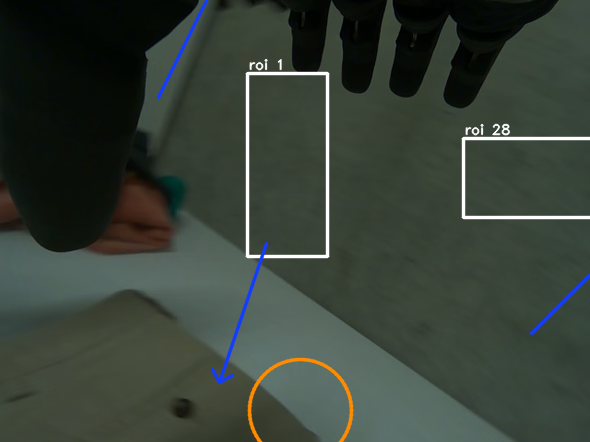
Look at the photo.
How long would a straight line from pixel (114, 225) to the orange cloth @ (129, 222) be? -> 2.3 cm
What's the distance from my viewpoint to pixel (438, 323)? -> 61.8 cm
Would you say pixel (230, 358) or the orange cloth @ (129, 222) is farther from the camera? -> the orange cloth @ (129, 222)
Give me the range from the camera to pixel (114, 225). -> 54.6 cm
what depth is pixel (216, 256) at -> 72.0 cm
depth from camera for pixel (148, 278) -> 52.0 cm
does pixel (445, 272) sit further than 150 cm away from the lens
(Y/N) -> N
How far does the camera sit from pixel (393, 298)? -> 65.8 cm
